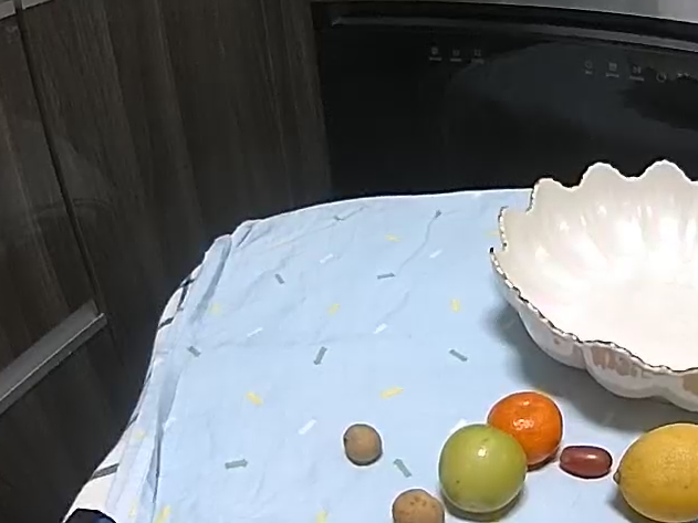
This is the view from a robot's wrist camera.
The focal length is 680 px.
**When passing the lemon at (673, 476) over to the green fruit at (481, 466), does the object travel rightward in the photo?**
no

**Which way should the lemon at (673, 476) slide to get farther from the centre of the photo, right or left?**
right

